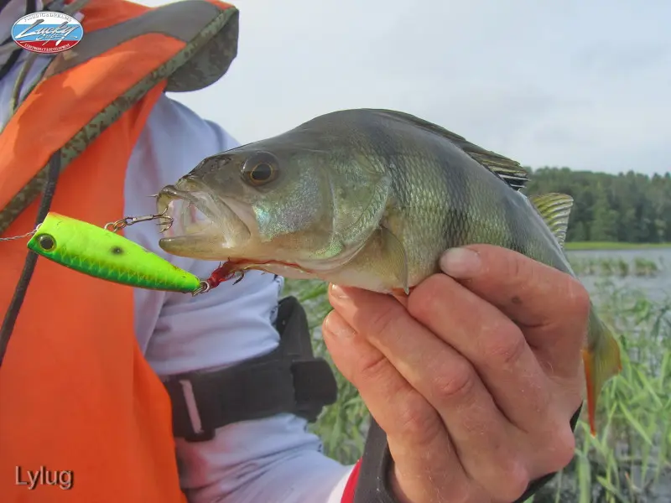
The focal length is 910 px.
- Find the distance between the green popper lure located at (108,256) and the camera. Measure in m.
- 0.302 meters.
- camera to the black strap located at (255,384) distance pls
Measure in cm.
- 51.4 centimeters.
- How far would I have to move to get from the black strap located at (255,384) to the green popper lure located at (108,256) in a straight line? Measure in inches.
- 8.9 inches.
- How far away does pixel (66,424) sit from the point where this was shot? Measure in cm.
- 44.3 centimeters.
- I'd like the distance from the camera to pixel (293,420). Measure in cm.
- 53.5 centimeters.
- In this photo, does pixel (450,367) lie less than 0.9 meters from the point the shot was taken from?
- Yes.
